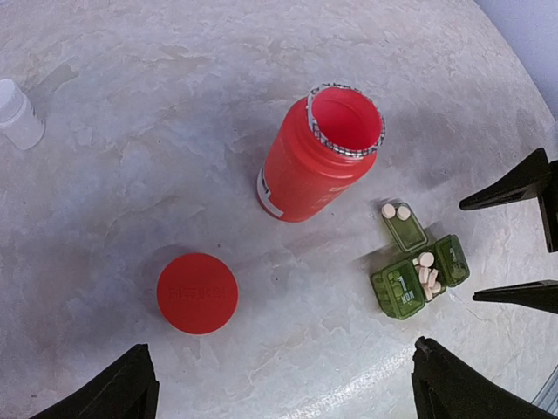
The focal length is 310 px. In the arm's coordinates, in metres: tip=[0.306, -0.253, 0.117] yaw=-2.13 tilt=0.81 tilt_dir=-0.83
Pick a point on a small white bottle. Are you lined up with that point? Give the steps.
Small white bottle: at (22, 126)
Where the gripper would land if lowered straight down: (240, 335)
Offset right in the picture ≈ -0.176 m
Offset up in the picture ≈ 0.135 m
Picture right, in the arm's axes = (cos(yaw), sin(yaw)) = (cos(-2.13), sin(-2.13)) = (-0.531, -0.848)
Picture up, in the arm's axes = (-sin(yaw), cos(yaw)) = (0.848, -0.531)
Move = offset right × picture right + offset up × picture up = -0.176 × (-0.531, -0.848) + 0.135 × (0.848, -0.531) = (0.208, 0.078) m
New position = tip + move = (0.306, -0.253) + (0.208, 0.078) = (0.514, -0.175) m
Length of the move = √(0.208² + 0.078²) = 0.222 m
Lined up (within 0.02 m)? 0.222 ≥ 0.02, so no
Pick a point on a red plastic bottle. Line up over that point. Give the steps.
Red plastic bottle: at (330, 135)
Where the gripper would land if lowered straight down: (240, 335)
Offset right in the picture ≈ 0.029 m
Offset up in the picture ≈ 0.096 m
Picture right, in the arm's axes = (cos(yaw), sin(yaw)) = (cos(-2.13), sin(-2.13)) = (-0.531, -0.848)
Picture up, in the arm's axes = (-sin(yaw), cos(yaw)) = (0.848, -0.531)
Move = offset right × picture right + offset up × picture up = 0.029 × (-0.531, -0.848) + 0.096 × (0.848, -0.531) = (0.066, -0.076) m
New position = tip + move = (0.306, -0.253) + (0.066, -0.076) = (0.372, -0.329) m
Length of the move = √(0.066² + (-0.076)²) = 0.101 m
Lined up already (within 0.02 m)? 0.101 ≥ 0.02, so no
